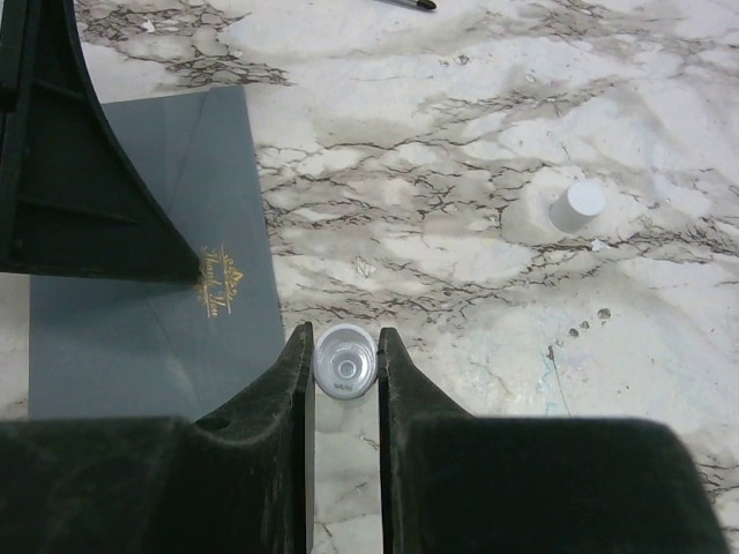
What's the z-distance of the white cap located at 581,202 from the camera? (Unit: cm)
Answer: ~22.1cm.
Tell me how wide the white cap located at 581,202 is. (Unit: cm)
Answer: ~1.8cm.
depth from camera for the envelope located at 121,349
(Unit: cm)
Answer: ~20.2cm.
